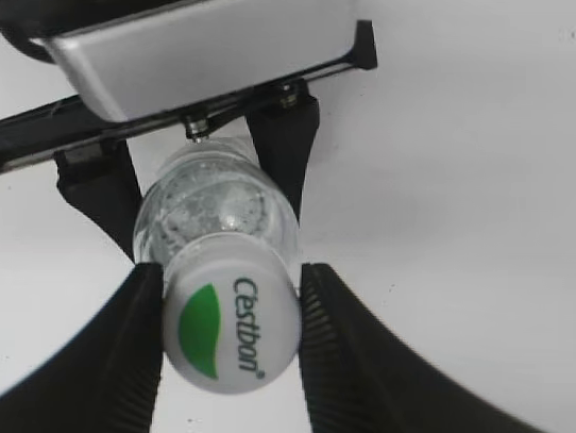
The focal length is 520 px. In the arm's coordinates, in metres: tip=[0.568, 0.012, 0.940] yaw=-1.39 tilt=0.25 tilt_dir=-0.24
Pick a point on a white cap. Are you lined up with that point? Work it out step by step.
White cap: at (231, 326)
Going straight down, the gripper lands at: (233, 303)
Gap right in the picture: about -0.002 m
Gap up in the picture: about -0.001 m
Picture right, in the arm's axes = (cos(yaw), sin(yaw)) = (cos(-1.39), sin(-1.39)) = (0.180, -0.984)
Picture up, in the arm's axes = (-sin(yaw), cos(yaw)) = (0.984, 0.180)
Move = gap right * picture right + gap up * picture up = -0.002 * (0.180, -0.984) + (-0.001) * (0.984, 0.180) = (-0.001, 0.002) m
Goal = tip + move = (0.568, 0.012) + (-0.001, 0.002) = (0.567, 0.014) m
Distance to move = sqrt((-0.001)^2 + 0.002^2) = 0.002 m
Lined up (within 0.02 m)? 0.002 < 0.02, so yes
